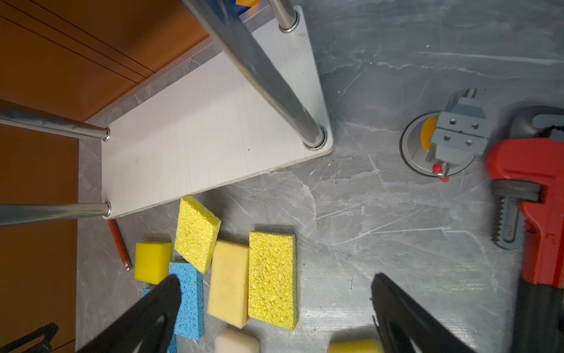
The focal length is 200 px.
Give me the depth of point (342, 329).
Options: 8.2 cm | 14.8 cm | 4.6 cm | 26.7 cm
26.7 cm
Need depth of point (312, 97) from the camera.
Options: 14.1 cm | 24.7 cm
24.7 cm
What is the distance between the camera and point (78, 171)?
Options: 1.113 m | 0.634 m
0.634 m
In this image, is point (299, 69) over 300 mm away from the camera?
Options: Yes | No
No
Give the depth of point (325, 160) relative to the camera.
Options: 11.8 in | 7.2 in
11.8 in
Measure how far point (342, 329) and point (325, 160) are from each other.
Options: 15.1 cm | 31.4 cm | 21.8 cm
21.8 cm
